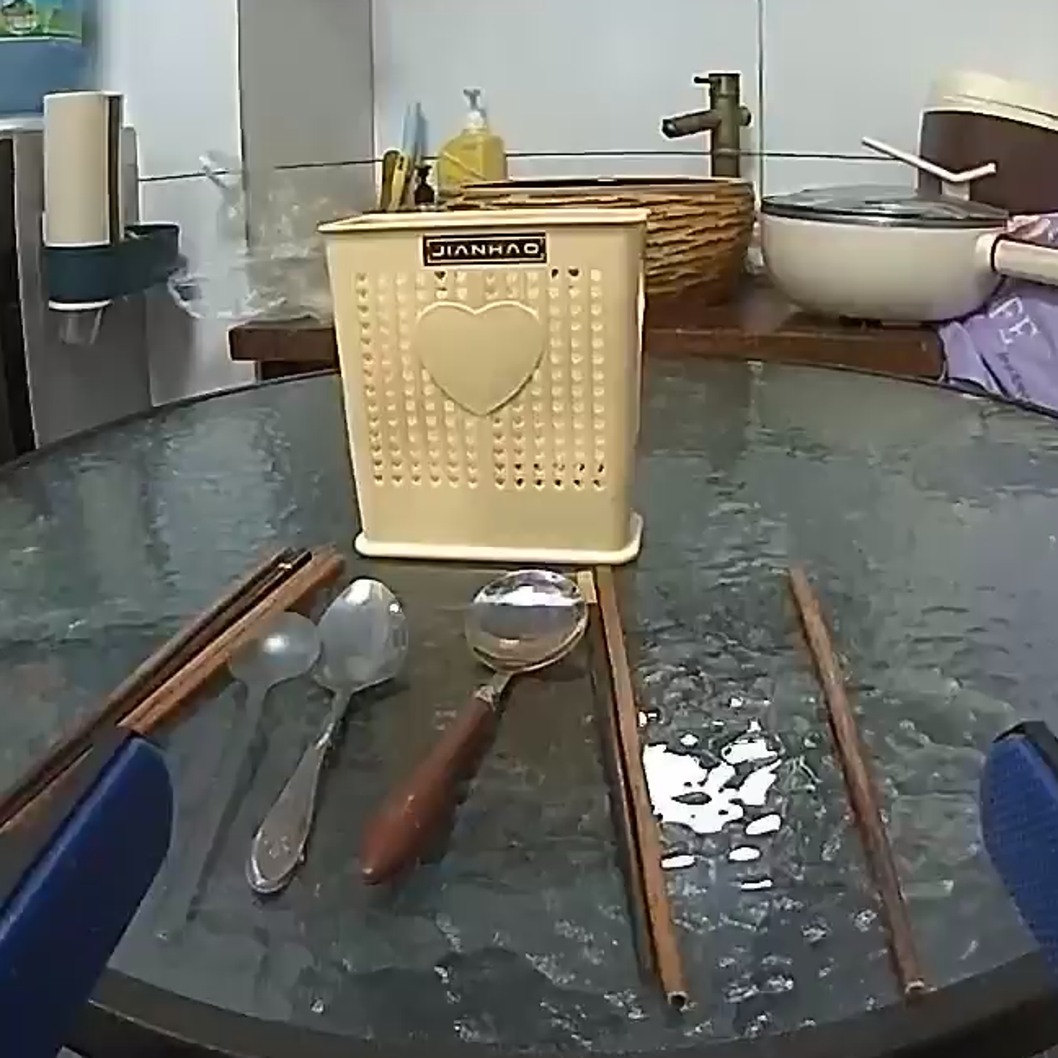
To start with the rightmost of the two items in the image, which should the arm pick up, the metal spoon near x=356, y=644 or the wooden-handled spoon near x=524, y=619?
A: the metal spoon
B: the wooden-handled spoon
B

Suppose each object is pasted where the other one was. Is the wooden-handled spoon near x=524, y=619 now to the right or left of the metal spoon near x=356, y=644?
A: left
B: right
A

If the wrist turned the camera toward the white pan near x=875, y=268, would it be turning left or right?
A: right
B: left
A

